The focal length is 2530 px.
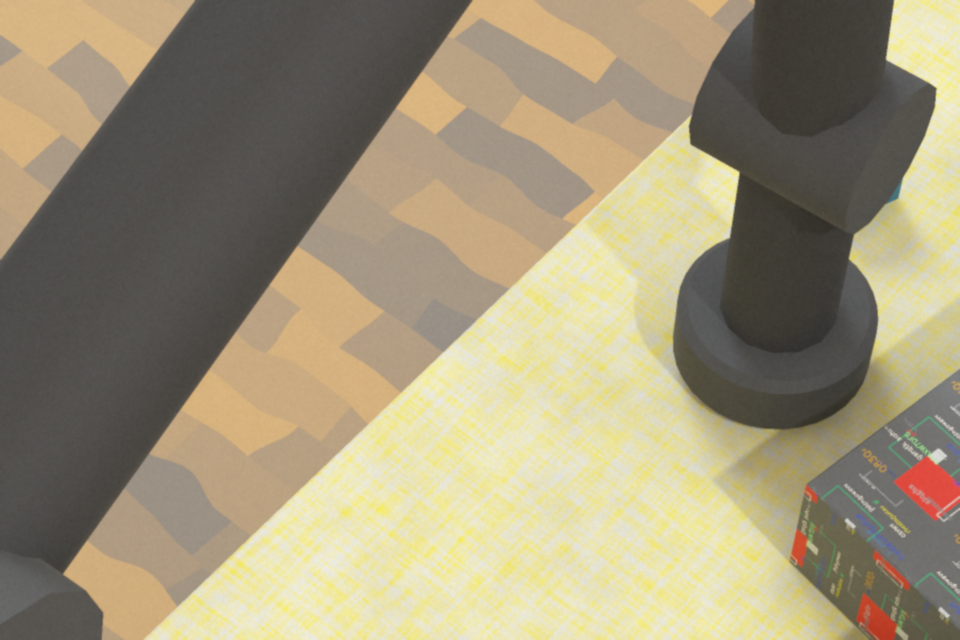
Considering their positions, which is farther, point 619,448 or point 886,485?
point 619,448

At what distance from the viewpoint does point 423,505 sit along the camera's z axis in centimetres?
105.4

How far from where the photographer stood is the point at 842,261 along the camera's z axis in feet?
3.349

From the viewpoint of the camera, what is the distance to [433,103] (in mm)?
2401

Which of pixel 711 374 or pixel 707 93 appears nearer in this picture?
pixel 707 93

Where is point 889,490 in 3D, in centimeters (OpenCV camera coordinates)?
(15.9, 6.6, 98.7)

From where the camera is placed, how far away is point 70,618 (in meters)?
0.520

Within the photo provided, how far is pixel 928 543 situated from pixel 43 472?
52.7 cm

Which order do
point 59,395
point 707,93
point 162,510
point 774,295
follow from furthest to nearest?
point 162,510
point 774,295
point 707,93
point 59,395

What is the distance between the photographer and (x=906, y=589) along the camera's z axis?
969 millimetres

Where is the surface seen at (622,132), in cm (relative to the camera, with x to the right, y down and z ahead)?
(13.4, -17.6, 238.2)

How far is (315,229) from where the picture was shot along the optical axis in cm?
231.4

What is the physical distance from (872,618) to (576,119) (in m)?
1.420

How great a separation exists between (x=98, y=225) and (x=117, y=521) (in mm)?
1631

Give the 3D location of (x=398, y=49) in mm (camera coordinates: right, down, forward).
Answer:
(-18, -59, 555)

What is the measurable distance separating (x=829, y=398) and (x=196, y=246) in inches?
22.47

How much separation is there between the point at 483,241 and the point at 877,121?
1385mm

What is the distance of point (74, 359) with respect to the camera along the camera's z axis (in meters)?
0.522

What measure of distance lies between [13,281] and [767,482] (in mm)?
579

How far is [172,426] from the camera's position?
218.9 centimetres

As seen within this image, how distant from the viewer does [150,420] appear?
53.5 centimetres

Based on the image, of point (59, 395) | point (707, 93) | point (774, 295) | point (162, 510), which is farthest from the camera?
point (162, 510)
